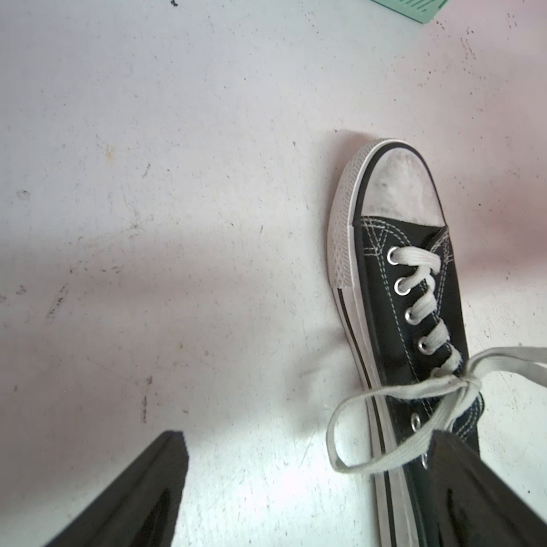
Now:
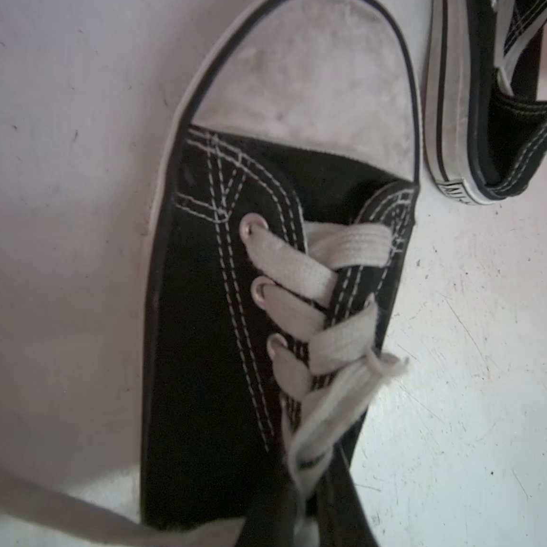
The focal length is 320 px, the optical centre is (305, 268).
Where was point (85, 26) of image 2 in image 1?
[269, 164]
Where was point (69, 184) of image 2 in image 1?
[259, 258]
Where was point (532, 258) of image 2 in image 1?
[535, 312]
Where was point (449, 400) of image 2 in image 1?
[490, 425]
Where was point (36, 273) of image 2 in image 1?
[240, 314]
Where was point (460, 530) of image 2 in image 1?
hidden
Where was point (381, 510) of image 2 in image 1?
hidden
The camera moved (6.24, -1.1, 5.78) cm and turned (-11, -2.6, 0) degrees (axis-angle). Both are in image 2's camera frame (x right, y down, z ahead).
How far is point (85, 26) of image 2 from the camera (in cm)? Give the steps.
Match in image 1: (269, 164)
Lens distortion: small, but non-square pixels can throw off triangulation
Estimated depth ~ 10.8 cm
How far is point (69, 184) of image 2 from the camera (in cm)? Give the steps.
Match in image 1: (259, 258)
Lens distortion: small
Corrected for the turn = (259, 258) rotated by (11, 2.6, 0) degrees = (273, 196)
Disparity in x = 273 - 69 = 204 px
Pixels from centre = 273 - 305 = -32 px
Depth = (focal length * move right - pixels from centre * move ahead) / disparity = (320 * 6.24 - (-32) * 5.78) / 204 = (1996.8 - (-184.96)) / 204 = 2181.76 / 204 = 10.7 cm
